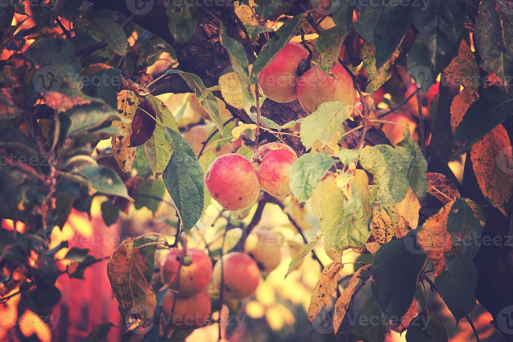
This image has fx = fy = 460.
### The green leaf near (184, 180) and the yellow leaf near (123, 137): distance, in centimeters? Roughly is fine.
Going straight from the green leaf near (184, 180) to the yellow leaf near (123, 137) covers 8 cm.

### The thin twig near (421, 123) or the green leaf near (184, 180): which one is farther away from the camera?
As for the thin twig near (421, 123) and the green leaf near (184, 180), the farther away is the thin twig.

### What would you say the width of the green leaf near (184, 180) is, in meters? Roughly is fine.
The physical width of the green leaf near (184, 180) comes out to 0.04 m.

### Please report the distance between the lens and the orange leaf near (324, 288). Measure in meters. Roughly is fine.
In camera coordinates, the orange leaf near (324, 288) has a depth of 0.50 m.

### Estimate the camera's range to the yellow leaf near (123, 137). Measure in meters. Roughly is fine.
From the lens, the yellow leaf near (123, 137) is about 0.47 m away.

